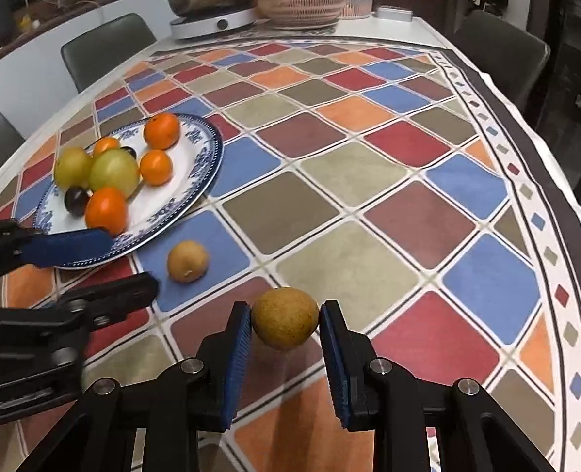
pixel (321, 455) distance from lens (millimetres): 118
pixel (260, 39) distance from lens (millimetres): 565
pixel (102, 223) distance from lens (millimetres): 192
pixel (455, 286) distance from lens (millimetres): 171
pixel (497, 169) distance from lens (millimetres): 242
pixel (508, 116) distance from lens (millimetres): 310
